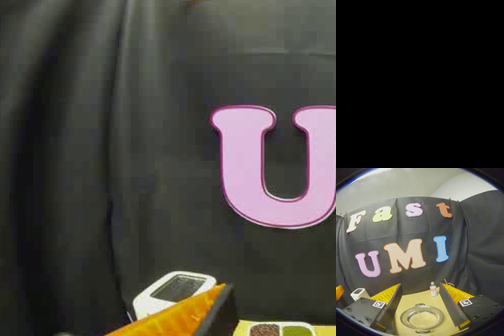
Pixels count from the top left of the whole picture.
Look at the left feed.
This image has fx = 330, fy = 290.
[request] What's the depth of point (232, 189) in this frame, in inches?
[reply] Roughly 26.6 inches
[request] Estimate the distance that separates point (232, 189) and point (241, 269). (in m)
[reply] Roughly 0.210 meters
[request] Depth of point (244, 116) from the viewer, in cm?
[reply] Roughly 64.8 centimeters
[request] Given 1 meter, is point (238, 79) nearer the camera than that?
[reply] Yes
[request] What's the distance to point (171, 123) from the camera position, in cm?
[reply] Roughly 74.8 centimeters
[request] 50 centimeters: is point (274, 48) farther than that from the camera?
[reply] Yes
